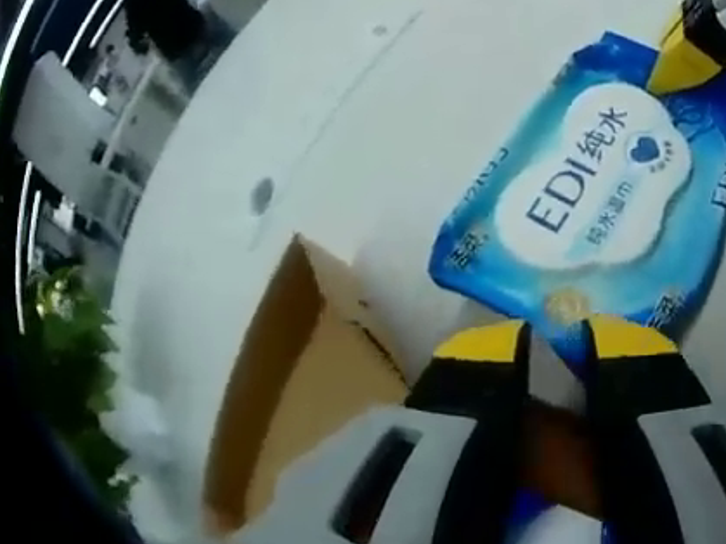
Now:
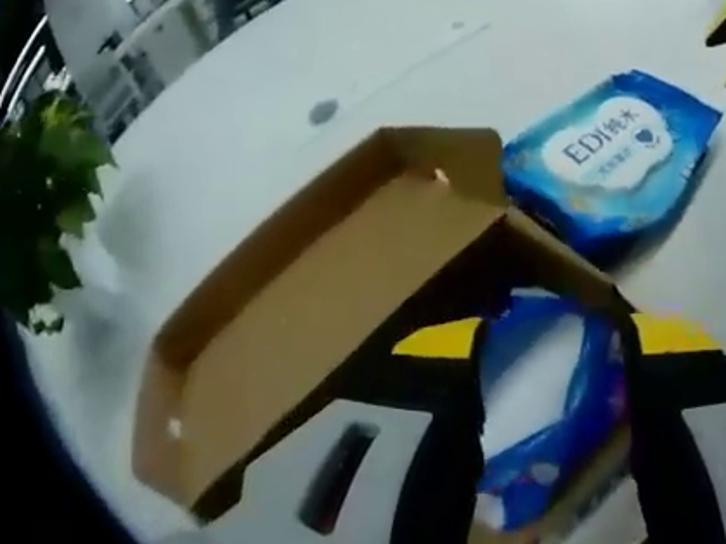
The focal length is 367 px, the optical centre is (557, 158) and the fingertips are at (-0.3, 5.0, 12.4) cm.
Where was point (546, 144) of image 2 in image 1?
[499, 210]
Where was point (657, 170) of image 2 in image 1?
[676, 204]
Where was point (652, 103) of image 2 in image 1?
[642, 85]
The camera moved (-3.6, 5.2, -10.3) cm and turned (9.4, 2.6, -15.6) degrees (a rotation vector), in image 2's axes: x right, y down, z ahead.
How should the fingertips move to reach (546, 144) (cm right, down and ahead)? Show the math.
In image 1: (499, 210)
Lens distortion: small
With the camera's turn undone = (499, 210) rotated by (-9.4, -2.6, 15.6) degrees = (459, 253)
Disparity in y = 253 - 144 = 109 px
Pixels from centre = 253 - 158 = 95 px
Depth = (focal length × move down - pixels from centre × move ahead) / disparity = (367 × 5.2 - 95 × (-10.3)) / 109 = (1908.4 - (-978.5)) / 109 = 2886.9 / 109 = 26.5 cm
Right of the camera = (x - centre x) × depth / focal length = (546 - 557) × 26.5 / 367 = -0.8 cm
Down from the camera = (y - centre y) × depth / focal length = (144 - 158) × 26.5 / 367 = -1.0 cm
Offset = (right, down, depth) - fingertips = (-0.8, -1.0, 26.5) - (-0.3, 5.0, 12.4) = (-0.5, -6.0, 14.1) cm
Between the fingers? no
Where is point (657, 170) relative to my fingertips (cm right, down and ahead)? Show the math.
In image 1: (676, 204)
Lens distortion: small
With the camera's turn undone = (676, 204) rotated by (-9.4, -2.6, 15.6) degrees = (637, 295)
Disparity in y = 295 - 170 = 125 px
Pixels from centre = 295 - 158 = 137 px
Depth = (focal length × move down - pixels from centre × move ahead) / disparity = (367 × 5.2 - 137 × (-10.3)) / 125 = (1908.4 - (-1411.1)) / 125 = 3319.5 / 125 = 26.6 cm
Right of the camera ≈ 7.5 cm
Down from the camera ≈ 0.9 cm
Offset = (right, down, depth) - fingertips = (7.5, 0.9, 26.6) - (-0.3, 5.0, 12.4) = (7.8, -4.1, 14.2) cm
Between the fingers? no
